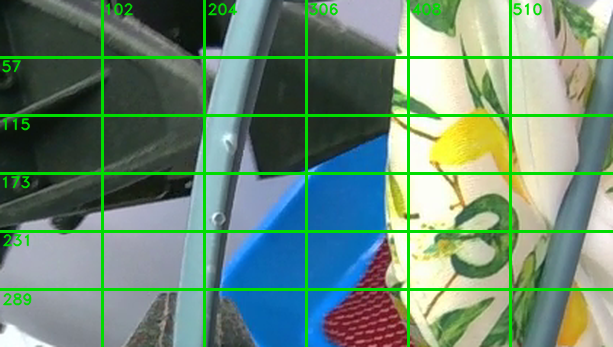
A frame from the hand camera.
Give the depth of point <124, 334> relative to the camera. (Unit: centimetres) Its depth is about 82.6 cm.
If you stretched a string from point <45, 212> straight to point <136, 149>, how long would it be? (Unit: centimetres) 3.8 cm
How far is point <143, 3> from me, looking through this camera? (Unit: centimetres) Depth: 21.3 cm.
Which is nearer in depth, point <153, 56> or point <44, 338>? Point <153, 56> is in front.
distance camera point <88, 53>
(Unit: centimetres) Roughly 14.6 cm from the viewpoint.
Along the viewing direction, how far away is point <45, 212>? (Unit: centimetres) About 15.7 cm.
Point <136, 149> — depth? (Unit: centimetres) It's roughly 13.8 cm from the lens.
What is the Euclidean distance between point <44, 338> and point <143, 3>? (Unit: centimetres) It comes to 69.8 cm.
